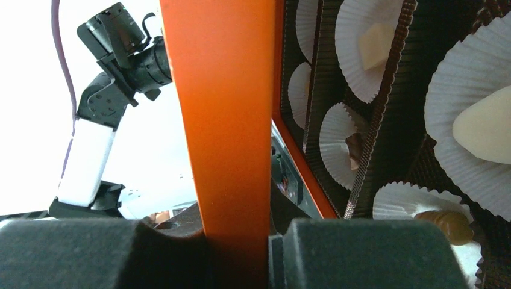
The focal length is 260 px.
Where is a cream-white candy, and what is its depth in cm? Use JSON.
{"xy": [375, 40], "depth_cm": 19.4}
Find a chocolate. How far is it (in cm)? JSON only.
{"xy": [451, 221], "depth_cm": 15.2}
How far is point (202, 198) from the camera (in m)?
0.062
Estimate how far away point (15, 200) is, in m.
0.785
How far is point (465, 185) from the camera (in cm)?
12.7
